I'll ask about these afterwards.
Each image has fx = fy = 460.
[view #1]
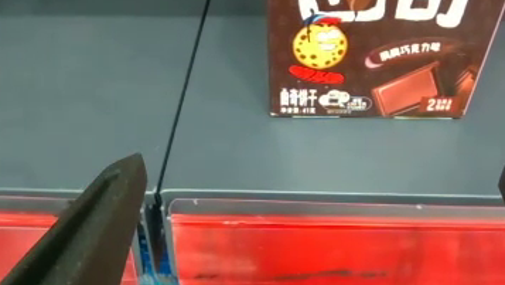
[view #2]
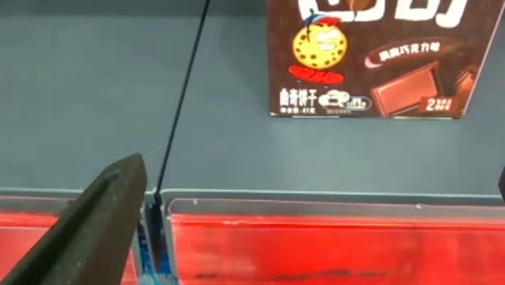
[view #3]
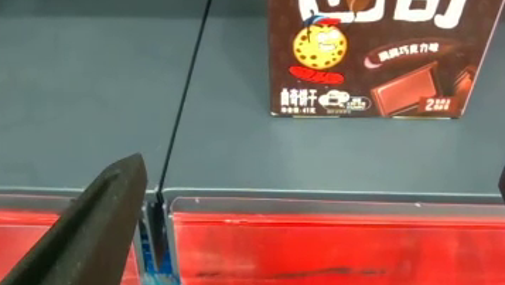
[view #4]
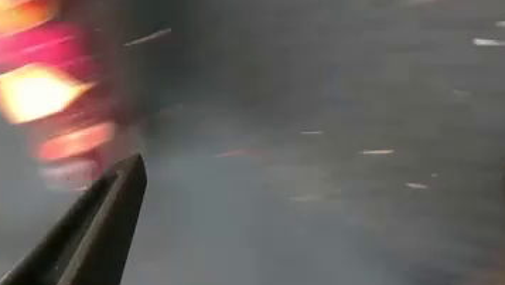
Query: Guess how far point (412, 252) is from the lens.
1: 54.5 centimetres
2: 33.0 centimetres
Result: 2: 33.0 centimetres
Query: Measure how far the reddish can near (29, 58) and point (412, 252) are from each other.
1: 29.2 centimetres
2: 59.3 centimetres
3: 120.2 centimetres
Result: 1: 29.2 centimetres
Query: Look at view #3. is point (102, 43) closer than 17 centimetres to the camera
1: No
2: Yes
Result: 1: No
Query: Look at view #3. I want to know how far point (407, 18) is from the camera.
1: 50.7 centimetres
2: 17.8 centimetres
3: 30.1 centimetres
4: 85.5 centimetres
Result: 2: 17.8 centimetres
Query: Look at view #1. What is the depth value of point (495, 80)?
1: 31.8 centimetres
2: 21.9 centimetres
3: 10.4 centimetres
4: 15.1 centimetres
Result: 2: 21.9 centimetres
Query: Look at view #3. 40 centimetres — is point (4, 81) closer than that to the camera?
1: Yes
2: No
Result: 1: Yes
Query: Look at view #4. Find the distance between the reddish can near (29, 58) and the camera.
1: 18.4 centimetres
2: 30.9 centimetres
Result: 2: 30.9 centimetres
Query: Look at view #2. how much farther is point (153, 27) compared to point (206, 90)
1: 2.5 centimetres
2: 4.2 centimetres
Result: 2: 4.2 centimetres
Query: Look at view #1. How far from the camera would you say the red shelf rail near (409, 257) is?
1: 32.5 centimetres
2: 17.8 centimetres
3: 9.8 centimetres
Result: 2: 17.8 centimetres
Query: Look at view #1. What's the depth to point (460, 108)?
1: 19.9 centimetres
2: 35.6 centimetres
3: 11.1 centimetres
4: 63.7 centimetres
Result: 1: 19.9 centimetres
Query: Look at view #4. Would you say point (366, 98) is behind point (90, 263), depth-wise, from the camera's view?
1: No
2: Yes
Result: 2: Yes
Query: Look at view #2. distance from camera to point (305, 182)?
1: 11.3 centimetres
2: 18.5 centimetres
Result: 2: 18.5 centimetres
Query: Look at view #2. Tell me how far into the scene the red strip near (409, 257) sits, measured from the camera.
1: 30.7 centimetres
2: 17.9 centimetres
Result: 2: 17.9 centimetres
